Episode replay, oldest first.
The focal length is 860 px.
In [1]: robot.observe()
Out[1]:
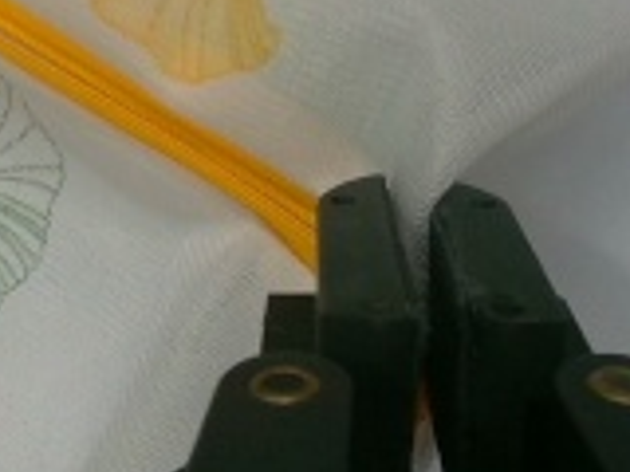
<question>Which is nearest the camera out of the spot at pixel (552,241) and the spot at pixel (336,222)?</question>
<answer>Going with the spot at pixel (336,222).</answer>
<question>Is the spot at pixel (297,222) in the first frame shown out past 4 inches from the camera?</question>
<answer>yes</answer>
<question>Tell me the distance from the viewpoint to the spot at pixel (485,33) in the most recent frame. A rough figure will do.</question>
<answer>About 5 inches.</answer>
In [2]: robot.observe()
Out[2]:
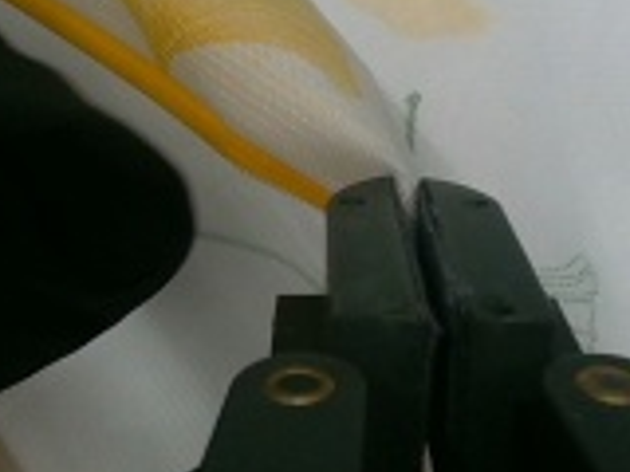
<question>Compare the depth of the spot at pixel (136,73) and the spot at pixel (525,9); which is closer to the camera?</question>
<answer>The closer one is the spot at pixel (136,73).</answer>
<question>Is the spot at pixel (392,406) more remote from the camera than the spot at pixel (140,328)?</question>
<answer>no</answer>
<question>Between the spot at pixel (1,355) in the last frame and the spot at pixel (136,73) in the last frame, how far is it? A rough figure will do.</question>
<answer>About 2 inches, straight-line.</answer>
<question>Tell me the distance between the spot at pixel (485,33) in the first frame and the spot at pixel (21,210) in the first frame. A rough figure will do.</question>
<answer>Just about 3 inches.</answer>
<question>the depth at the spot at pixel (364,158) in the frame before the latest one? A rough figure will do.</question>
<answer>Around 5 inches.</answer>
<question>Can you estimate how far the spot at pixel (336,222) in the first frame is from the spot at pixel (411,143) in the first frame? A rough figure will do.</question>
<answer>Straight line: 1 inch.</answer>
